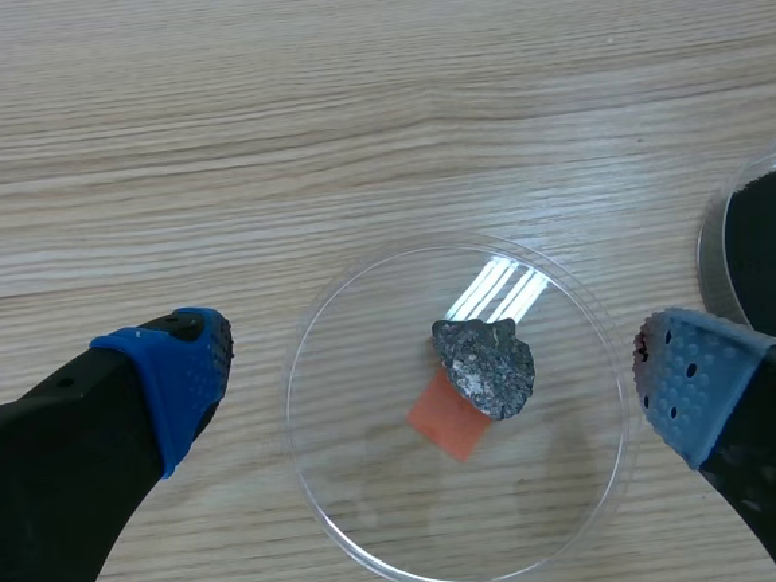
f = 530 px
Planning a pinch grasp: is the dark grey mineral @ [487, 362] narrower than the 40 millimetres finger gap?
yes

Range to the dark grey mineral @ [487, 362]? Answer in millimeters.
139

